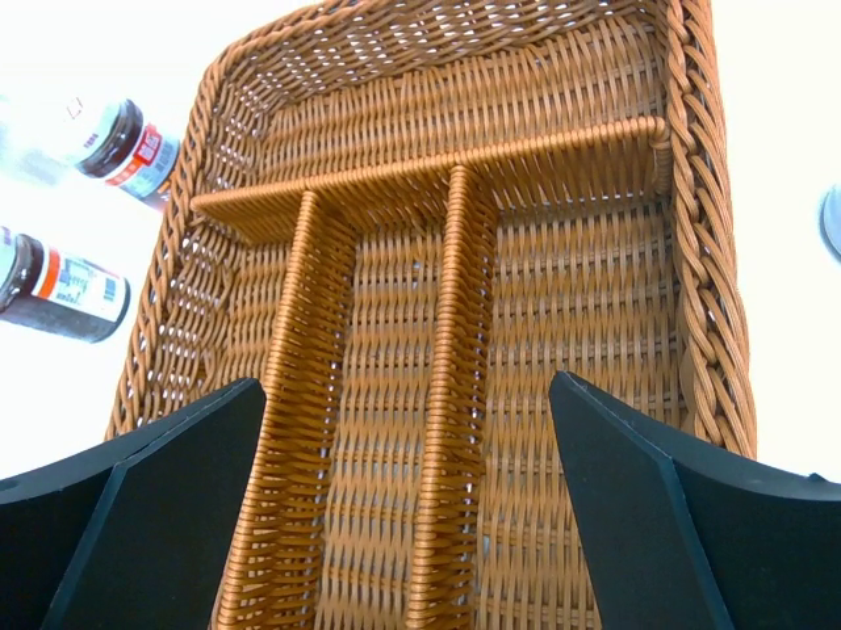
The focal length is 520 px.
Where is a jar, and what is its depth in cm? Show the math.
Location: (54, 292)
Opposite edges: (40, 330), (68, 255)
Apparent span = sqrt((68 - 40)**2 + (330 - 255)**2) = 80 px
True span ~ 5.6 cm
Distance = focal length * true span / apparent span = 520 * 5.6 / 80 = 36.4 cm
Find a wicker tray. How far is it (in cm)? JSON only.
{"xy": [471, 250], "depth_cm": 23.4}
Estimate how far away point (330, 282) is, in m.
0.278
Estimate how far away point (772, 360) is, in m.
0.211
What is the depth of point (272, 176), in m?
0.357
